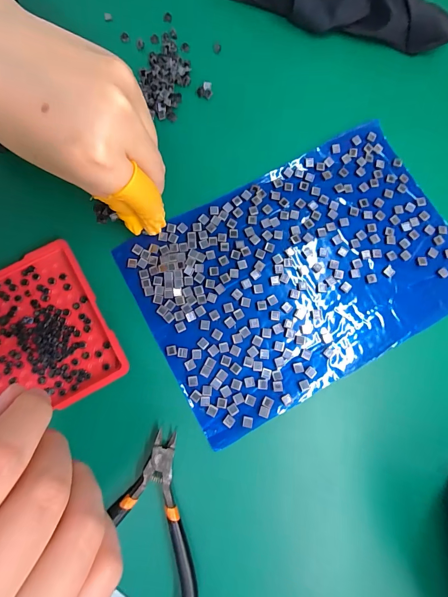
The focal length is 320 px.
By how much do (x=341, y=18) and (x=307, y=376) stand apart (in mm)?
278

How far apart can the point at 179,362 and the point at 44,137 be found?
5.75 inches

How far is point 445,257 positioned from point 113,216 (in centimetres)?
24.2

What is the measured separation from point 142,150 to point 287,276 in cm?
12.8

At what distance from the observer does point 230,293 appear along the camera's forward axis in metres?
0.22

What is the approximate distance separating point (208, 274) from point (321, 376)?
101 mm

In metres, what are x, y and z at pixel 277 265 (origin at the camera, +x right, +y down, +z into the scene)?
(0.036, -0.023, 0.228)

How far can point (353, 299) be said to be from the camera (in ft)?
0.77

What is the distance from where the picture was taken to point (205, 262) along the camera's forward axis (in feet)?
0.72

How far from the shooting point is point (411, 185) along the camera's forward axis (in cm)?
25.3

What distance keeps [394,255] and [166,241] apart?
164 mm

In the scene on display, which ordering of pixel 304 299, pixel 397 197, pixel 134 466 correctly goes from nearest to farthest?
pixel 134 466 < pixel 304 299 < pixel 397 197

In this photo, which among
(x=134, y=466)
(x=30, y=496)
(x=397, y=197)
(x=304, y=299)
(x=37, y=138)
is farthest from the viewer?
(x=397, y=197)

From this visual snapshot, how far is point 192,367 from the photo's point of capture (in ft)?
0.69

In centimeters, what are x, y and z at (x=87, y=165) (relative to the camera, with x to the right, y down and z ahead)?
(-6.1, -5.8, 13.2)

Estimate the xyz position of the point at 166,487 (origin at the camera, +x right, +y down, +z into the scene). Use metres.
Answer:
(-0.036, 0.112, 0.192)

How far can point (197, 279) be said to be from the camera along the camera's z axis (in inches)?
8.60

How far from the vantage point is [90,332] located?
20.3 centimetres

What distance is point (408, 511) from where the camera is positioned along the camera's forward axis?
0.26 meters

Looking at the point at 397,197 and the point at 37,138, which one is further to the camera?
the point at 397,197

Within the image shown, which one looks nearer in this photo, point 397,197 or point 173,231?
point 173,231

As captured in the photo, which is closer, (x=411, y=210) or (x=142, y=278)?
(x=142, y=278)

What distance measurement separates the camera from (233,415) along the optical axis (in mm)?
208
